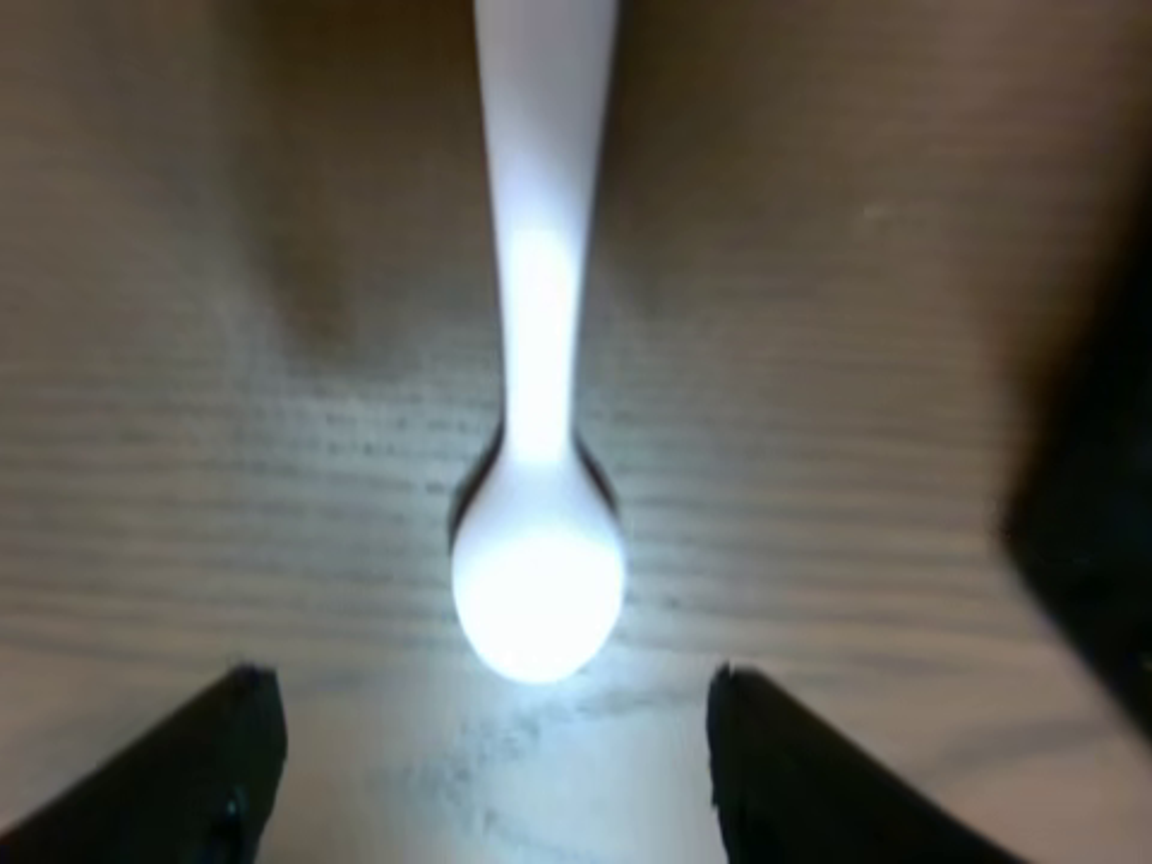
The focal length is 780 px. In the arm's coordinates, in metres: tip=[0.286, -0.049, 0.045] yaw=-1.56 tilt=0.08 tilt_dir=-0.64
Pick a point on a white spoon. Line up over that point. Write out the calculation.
White spoon: at (536, 538)
Going straight down, the gripper lands at: (467, 505)
Error right in the picture ≈ 0.012 m
Error up in the picture ≈ -0.005 m
Picture right, in the arm's axes = (cos(yaw), sin(yaw)) = (cos(-1.56), sin(-1.56)) = (0.011, -1.000)
Picture up, in the arm's axes = (-sin(yaw), cos(yaw)) = (1.000, 0.011)
Move = error right * picture right + error up * picture up = 0.012 * (0.011, -1.000) + (-0.005) * (1.000, 0.011) = (-0.005, -0.012) m
Target = tip + move = (0.286, -0.049) + (-0.005, -0.012) = (0.281, -0.061) m
Distance to move = sqrt((-0.005)^2 + (-0.012)^2) = 0.013 m
Lined up already (within 0.02 m)? 0.013 < 0.02, so yes
